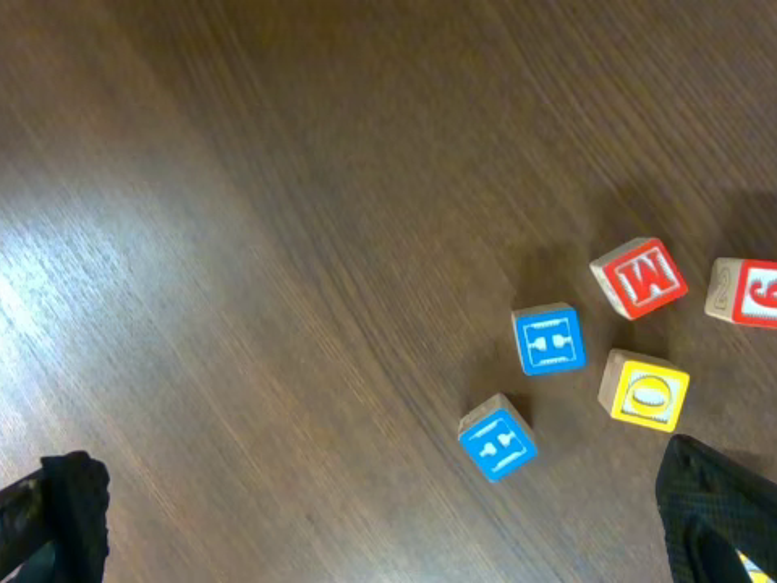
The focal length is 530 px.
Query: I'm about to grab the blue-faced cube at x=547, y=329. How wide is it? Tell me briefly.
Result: It measures about 0.030 metres.
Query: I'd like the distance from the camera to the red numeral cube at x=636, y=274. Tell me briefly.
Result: Approximately 0.251 metres.
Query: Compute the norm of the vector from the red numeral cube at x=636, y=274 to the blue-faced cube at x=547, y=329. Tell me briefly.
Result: About 0.049 metres.
